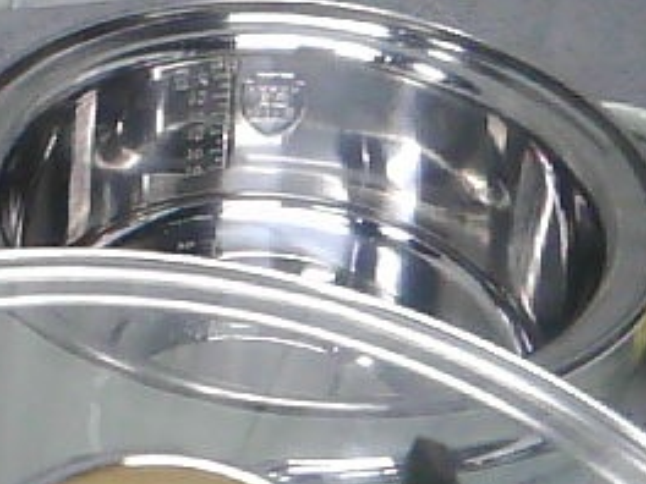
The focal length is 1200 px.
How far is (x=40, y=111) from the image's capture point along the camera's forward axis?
419 millimetres

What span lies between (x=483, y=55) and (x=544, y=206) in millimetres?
66

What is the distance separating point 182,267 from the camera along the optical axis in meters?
0.205

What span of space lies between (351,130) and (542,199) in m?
0.088

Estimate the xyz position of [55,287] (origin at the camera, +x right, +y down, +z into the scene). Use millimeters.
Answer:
(-46, 8, 201)

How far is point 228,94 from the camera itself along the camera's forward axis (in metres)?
0.489

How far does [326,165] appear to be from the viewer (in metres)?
0.501

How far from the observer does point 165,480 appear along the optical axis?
11.1cm

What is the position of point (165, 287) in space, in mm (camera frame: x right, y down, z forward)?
(-27, 8, 203)

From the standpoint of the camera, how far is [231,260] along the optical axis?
1.640 ft

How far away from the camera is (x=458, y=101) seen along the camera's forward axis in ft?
1.557

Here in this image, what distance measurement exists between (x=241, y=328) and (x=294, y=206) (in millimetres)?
297

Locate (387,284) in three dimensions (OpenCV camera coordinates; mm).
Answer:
(26, 18, 496)

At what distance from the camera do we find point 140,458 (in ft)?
0.370

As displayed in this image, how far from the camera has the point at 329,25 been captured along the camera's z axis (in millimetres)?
486
